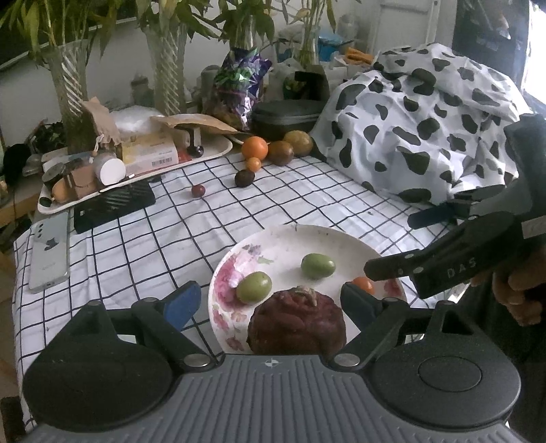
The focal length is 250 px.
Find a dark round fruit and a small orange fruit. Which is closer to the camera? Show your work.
Dark round fruit: pixel (243, 177), depth ≈ 41.7 cm
Small orange fruit: pixel (255, 147), depth ≈ 46.4 cm
Comparison: 41.7 < 46.4
Answer: dark round fruit
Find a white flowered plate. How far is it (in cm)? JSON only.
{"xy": [275, 251], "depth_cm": 30.2}
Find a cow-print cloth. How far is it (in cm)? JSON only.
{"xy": [414, 128], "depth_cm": 51.6}
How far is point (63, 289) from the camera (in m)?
0.237
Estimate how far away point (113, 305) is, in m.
0.236
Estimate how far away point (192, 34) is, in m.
0.496
